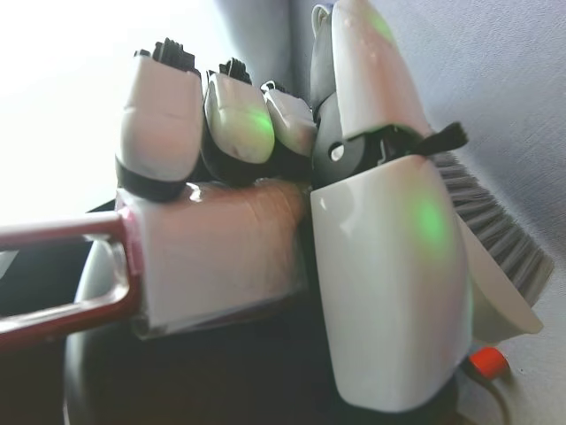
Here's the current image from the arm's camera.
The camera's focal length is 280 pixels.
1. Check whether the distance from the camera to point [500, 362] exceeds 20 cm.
yes
